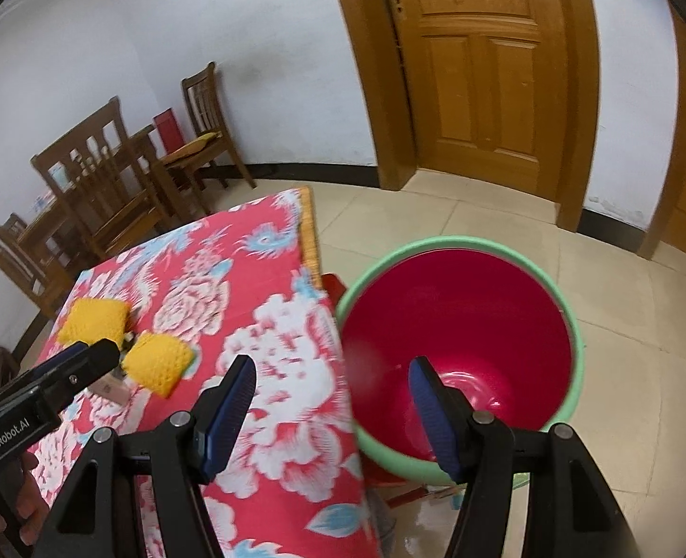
- Is the point at column 276, row 224 nearer than 3 feet to the camera or not? Answer yes or no.
= yes
- How far back from the lens is the point at column 204, row 64 (feet)? A rough figure will do. Number only.
= 4
- Which one is closer to the lens, the point at column 476, row 155 or the point at column 251, row 286, in this image?
= point at column 251, row 286
